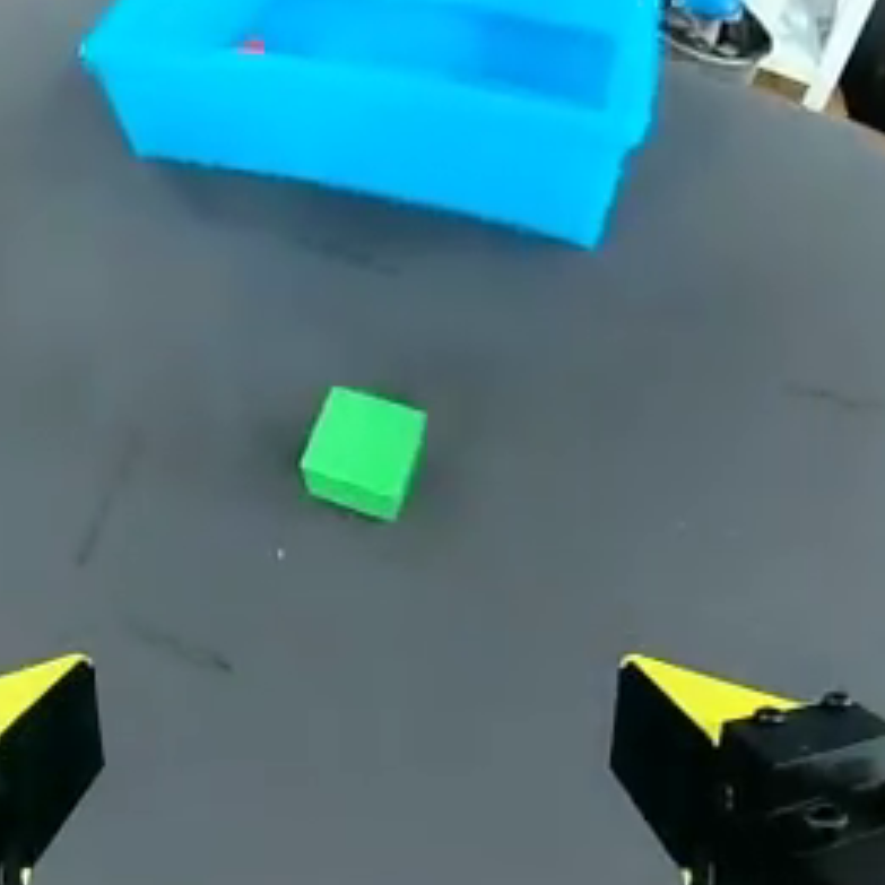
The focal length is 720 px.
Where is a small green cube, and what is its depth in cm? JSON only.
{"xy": [364, 449], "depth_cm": 21.5}
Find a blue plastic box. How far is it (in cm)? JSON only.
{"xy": [422, 49], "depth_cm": 33.1}
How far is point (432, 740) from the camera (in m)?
0.205
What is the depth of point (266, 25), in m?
0.347
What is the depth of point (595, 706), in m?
0.206
